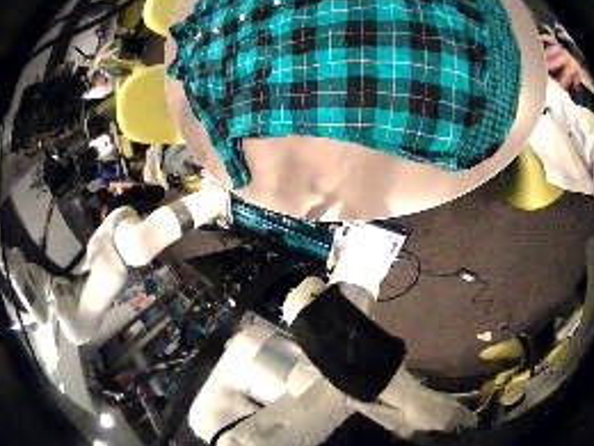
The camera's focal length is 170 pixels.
Query: Is the surface at (154, 234) more than 30 in from where the picture was taken?
Result: Nope.
Query: I'm wondering how far the teal-and-black checked shirt @ (357, 51) is from the surface at (209, 101). I need it in inches. No need to be exact.
Result: Straight line: 12 in.
Query: Distance of the surface at (202, 101) from camera < 6 in?
Result: Nope.
Query: Range to the surface at (209, 101)? I need it in inches. No need to be exact.
Result: Roughly 11 in.
Query: Am I right that the teal-and-black checked shirt @ (357, 51) is closer to the camera than the surface at (446, 261), or not?
Result: Yep.
Query: Depth reading at the surface at (410, 330)? I need it in inches. No need to be exact.
Result: That's 52 in.
